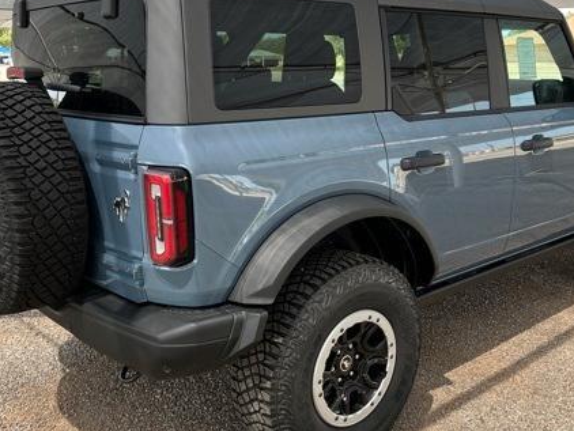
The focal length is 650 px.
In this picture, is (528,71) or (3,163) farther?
(528,71)

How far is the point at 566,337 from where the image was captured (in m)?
3.64

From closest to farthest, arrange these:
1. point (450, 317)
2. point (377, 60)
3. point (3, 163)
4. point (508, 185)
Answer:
point (3, 163), point (377, 60), point (508, 185), point (450, 317)

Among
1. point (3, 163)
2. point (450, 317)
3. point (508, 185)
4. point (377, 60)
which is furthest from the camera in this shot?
point (450, 317)

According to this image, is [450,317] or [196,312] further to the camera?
[450,317]

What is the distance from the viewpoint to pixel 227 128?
7.22ft

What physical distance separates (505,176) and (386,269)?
961 millimetres

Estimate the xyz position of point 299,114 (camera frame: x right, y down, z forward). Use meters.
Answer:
(0.05, -0.37, 2.41)

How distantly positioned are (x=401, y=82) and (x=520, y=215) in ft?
3.51

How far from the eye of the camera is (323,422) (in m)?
2.44

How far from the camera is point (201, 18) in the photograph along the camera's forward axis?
7.10 ft

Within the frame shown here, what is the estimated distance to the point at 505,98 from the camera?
3227mm

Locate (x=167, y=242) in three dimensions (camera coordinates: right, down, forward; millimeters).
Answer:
(-387, 89, 2125)

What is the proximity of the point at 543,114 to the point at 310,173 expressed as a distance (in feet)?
5.46

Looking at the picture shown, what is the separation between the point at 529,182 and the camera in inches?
130

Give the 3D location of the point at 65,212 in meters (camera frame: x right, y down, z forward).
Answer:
(-0.76, -0.01, 2.25)

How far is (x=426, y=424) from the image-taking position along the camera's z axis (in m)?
2.84

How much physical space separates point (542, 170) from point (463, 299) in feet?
3.93

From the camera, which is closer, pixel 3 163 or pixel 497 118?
pixel 3 163

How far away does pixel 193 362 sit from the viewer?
2.14 meters

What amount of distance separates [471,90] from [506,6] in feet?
1.90

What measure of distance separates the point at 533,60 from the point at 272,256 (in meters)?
2.08

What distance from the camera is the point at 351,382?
256 cm
